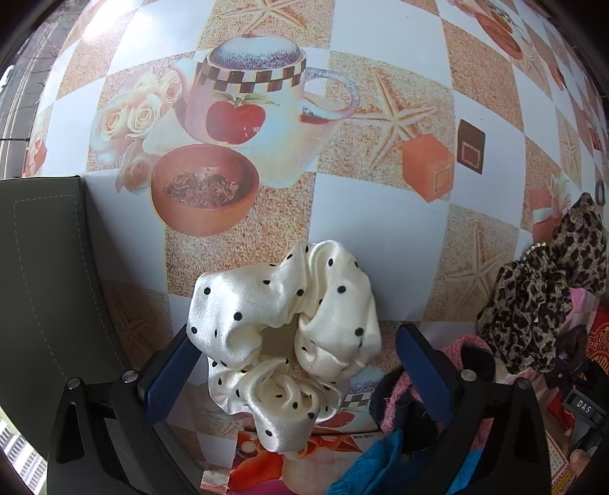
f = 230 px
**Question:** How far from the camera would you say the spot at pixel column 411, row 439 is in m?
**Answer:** 0.078 metres

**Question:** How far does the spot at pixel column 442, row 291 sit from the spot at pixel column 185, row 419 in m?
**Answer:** 0.193 metres

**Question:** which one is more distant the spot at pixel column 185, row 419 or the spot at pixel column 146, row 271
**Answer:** The spot at pixel column 185, row 419

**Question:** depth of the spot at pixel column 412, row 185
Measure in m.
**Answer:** 0.090 metres

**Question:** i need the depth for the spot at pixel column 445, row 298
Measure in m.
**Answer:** 0.105 metres

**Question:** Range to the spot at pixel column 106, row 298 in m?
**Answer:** 0.105 metres

